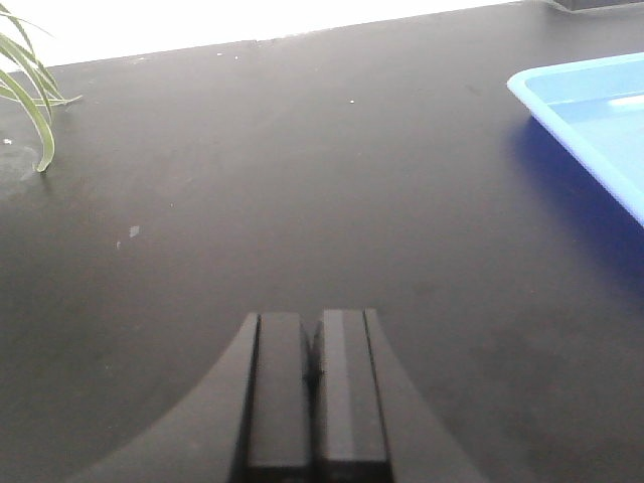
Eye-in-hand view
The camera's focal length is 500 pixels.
* **range to the blue tray seen at (590, 106):** 0.450 m.
* **pixel of the black table:** (302, 181)
* **which nearer the spot at (54, 274) vs the spot at (116, 113):** The spot at (54, 274).
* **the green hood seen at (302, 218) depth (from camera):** Green hood not visible.
* **which farther the spot at (597, 418) vs the spot at (257, 385):** The spot at (597, 418).
